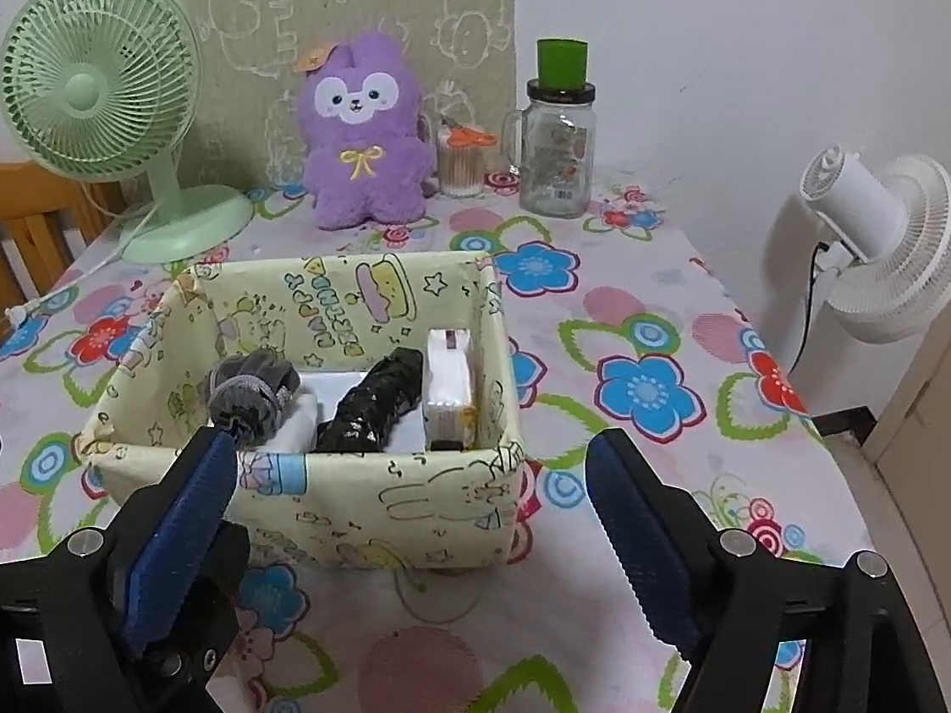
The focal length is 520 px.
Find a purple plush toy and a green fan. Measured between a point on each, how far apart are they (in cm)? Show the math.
Purple plush toy: pixel (369, 165), depth ≈ 52.4 cm
Green fan: pixel (101, 57), depth ≈ 36.7 cm
Gap in the image plane ≈ 24.3 cm
Depth gap = 52.4 - 36.7 = 15.7 cm
Distance = sqrt(gap in the image plane^2 + depth gap^2) = sqrt(24.3^2 + 15.7^2) = 28.9 cm
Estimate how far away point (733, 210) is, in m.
0.679
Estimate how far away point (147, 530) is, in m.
0.074
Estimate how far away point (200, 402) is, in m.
0.306
